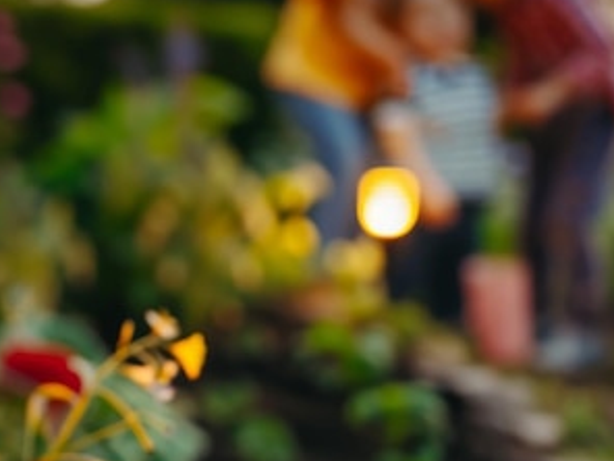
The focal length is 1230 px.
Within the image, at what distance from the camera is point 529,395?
4527 mm

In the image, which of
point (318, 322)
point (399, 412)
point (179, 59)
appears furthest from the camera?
point (179, 59)

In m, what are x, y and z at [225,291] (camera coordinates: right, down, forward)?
(-0.30, 0.22, 4.46)

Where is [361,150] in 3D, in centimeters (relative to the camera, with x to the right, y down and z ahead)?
(23, -33, 514)

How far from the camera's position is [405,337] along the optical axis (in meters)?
4.67

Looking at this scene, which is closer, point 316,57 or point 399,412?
point 399,412

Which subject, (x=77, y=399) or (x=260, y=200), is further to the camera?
(x=260, y=200)

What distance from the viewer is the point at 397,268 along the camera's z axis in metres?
5.59

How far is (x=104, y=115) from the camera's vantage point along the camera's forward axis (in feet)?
16.3

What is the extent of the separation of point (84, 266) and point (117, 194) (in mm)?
305

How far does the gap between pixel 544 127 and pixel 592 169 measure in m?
0.27

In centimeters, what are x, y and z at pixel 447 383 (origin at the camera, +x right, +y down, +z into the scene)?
(48, 52, 421)

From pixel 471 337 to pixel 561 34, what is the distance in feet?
4.33

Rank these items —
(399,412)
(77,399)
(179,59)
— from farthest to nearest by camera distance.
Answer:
(179,59), (399,412), (77,399)

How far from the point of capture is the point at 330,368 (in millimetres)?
4141

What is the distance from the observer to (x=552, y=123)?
5421mm

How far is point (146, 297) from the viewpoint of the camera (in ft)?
14.3

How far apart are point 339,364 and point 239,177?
1.31 metres

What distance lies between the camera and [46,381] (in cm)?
219

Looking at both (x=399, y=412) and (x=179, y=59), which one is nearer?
(x=399, y=412)

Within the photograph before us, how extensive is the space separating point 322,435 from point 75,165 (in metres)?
1.53

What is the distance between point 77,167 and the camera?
184 inches

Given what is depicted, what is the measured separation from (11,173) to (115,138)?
472mm
